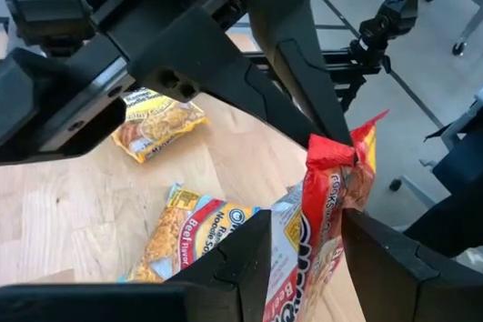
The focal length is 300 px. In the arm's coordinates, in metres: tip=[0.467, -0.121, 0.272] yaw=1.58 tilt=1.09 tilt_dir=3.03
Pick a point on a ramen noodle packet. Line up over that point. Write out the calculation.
Ramen noodle packet: pixel (160, 118)
Where the gripper would land: (304, 218)
Error right in the image ≈ -0.135 m
Error up in the image ≈ 0.278 m
Image right, in the arm's axes = (cos(yaw), sin(yaw)) = (cos(1.58), sin(1.58)) = (-0.009, 1.000)
Image up, in the arm's axes = (-sin(yaw), cos(yaw)) = (-1.000, -0.009)
Move = error right × image right + error up × image up = -0.135 × (-0.009, 1.000) + 0.278 × (-1.000, -0.009) = (-0.277, -0.138) m
Target = tip + move = (0.467, -0.121) + (-0.277, -0.138) = (0.190, -0.259) m
Length of the move = √((-0.277)² + (-0.138)²) = 0.309 m
Already lined up (within 0.02 m)? 0.309 ≥ 0.02, so no
